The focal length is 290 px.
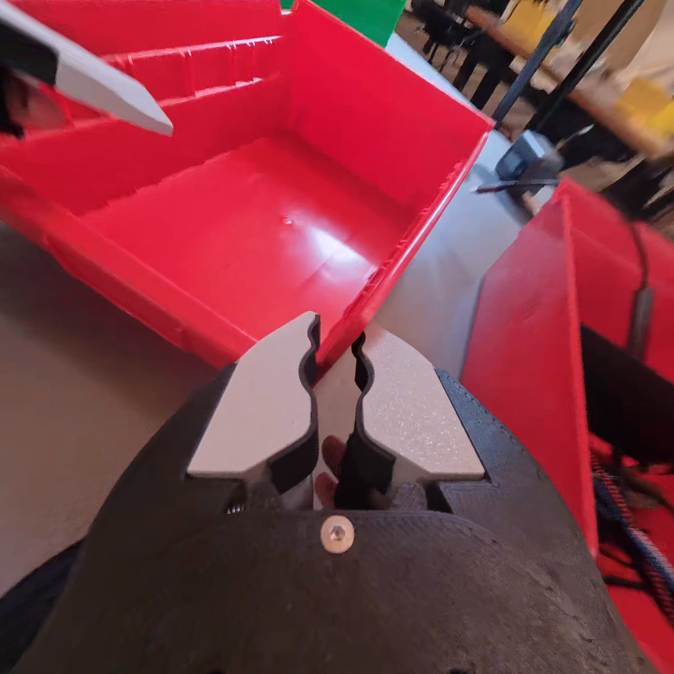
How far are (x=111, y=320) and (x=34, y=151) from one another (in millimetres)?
95

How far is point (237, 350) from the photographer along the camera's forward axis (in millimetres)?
125

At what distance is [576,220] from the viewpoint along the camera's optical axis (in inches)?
9.78

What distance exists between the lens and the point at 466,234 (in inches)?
13.73

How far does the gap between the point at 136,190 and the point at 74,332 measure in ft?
0.39

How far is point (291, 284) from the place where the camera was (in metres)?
0.22

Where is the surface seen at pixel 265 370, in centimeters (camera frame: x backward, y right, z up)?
(-9.3, -2.3, -1.1)

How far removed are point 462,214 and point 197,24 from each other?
314 millimetres

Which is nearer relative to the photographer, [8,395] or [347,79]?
[8,395]

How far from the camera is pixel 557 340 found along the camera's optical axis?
0.14 meters

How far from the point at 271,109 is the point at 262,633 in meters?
0.37

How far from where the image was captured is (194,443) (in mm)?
69

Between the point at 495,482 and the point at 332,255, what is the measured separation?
0.723ft

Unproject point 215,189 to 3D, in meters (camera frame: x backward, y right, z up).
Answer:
(-0.245, -0.104, 0.126)

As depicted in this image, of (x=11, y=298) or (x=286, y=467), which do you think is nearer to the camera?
(x=286, y=467)

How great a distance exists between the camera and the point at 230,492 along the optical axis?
2.37 inches

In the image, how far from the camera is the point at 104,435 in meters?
0.14

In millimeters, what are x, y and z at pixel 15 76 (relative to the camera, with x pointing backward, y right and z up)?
(-120, -135, 109)

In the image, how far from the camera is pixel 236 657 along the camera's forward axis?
0.124 ft

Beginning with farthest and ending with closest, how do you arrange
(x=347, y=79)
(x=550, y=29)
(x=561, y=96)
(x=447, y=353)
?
(x=561, y=96), (x=550, y=29), (x=347, y=79), (x=447, y=353)

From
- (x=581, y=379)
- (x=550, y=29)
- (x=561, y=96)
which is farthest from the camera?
(x=561, y=96)

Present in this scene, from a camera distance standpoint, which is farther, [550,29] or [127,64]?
[550,29]

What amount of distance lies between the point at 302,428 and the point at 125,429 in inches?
5.03
